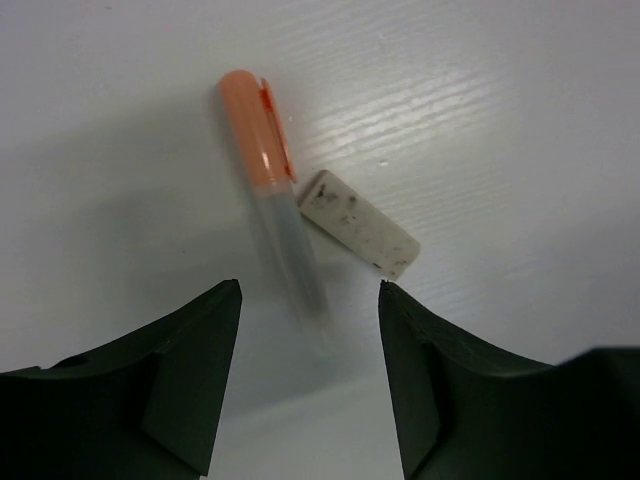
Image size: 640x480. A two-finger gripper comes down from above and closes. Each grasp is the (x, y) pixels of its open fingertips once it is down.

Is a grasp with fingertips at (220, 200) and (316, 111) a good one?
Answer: Yes

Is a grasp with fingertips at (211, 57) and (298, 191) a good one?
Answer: No

